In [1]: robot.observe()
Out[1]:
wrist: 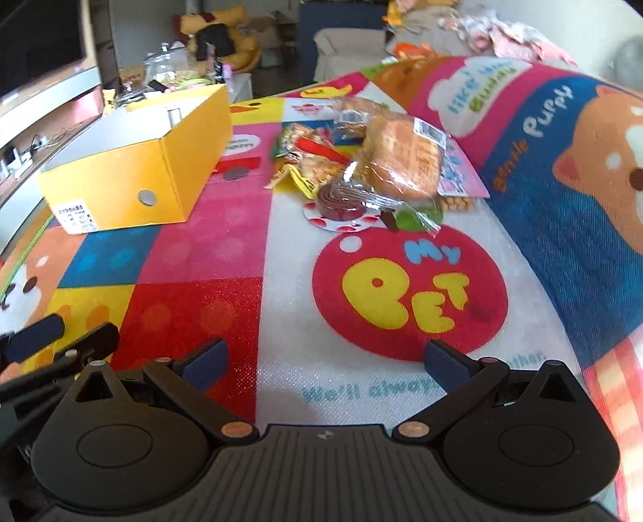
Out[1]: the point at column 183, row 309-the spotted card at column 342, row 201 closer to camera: The point at column 183, row 309
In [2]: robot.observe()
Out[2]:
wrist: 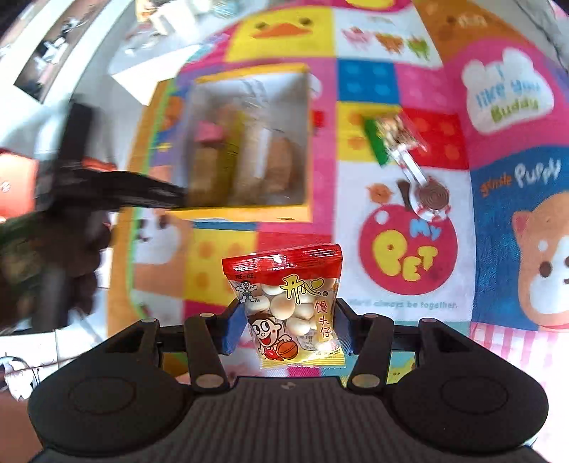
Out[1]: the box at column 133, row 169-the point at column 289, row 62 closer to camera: The box at column 133, row 169
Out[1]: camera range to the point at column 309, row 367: 14.6 cm
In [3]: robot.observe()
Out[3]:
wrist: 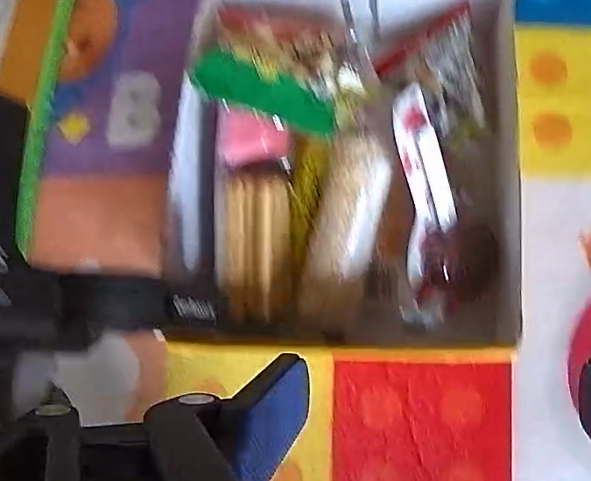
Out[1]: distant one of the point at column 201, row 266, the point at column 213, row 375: The point at column 201, row 266
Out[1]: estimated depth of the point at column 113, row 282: 18.5 cm
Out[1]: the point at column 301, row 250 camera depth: 20.5 cm
